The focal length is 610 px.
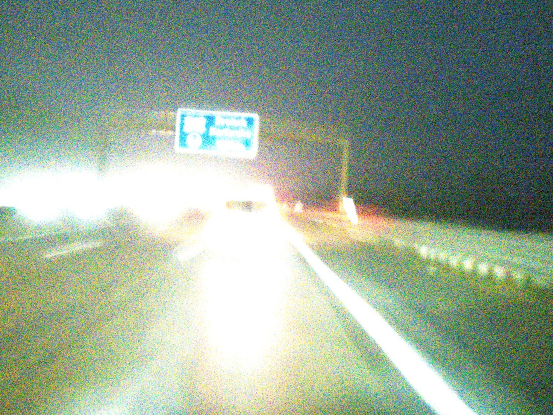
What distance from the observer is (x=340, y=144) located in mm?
46172

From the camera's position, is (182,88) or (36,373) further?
(182,88)

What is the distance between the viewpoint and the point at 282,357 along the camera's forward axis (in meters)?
6.46

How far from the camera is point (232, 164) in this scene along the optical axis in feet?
151

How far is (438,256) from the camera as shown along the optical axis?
55.3 ft

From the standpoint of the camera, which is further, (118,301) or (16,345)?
(118,301)

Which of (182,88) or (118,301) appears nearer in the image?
(118,301)

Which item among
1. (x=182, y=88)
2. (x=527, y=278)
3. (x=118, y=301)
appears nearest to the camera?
(x=118, y=301)

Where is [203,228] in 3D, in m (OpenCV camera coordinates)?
(-1.73, 0.47, 14.51)

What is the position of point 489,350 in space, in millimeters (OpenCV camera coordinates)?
(2339, 1494, 6662)

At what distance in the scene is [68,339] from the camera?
684 centimetres

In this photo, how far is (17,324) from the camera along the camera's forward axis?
7.65 meters

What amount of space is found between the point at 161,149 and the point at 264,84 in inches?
354

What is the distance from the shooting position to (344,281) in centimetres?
1212

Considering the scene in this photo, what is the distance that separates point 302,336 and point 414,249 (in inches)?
514

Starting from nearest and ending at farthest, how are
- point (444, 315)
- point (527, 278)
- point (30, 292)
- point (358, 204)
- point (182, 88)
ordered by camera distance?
point (444, 315) → point (30, 292) → point (527, 278) → point (358, 204) → point (182, 88)

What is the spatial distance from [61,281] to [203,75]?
3529cm

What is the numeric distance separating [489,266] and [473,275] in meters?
1.98

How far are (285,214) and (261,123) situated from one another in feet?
104

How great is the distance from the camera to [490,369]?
5.89m

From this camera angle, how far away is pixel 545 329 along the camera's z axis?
25.7 feet

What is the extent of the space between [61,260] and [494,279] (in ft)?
34.0

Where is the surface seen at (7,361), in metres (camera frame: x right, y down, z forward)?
(-2.58, 1.41, 5.84)
